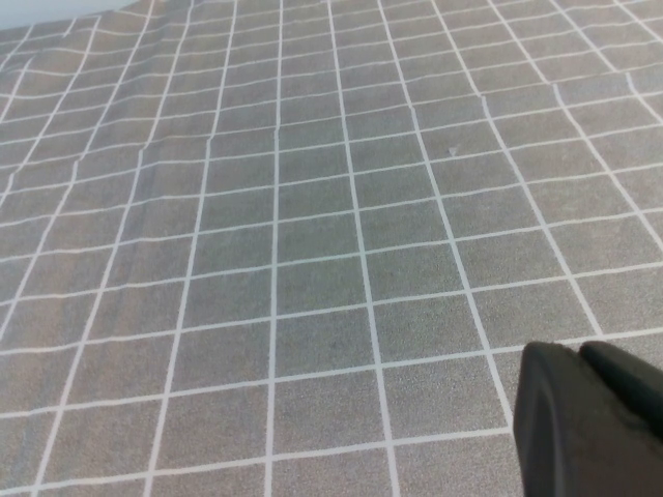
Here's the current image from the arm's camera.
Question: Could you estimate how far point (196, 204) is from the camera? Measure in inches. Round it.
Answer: 16

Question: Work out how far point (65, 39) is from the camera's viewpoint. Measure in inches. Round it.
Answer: 26

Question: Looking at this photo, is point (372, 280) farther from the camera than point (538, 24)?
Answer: Nope.

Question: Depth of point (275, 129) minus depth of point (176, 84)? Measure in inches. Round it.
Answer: -3

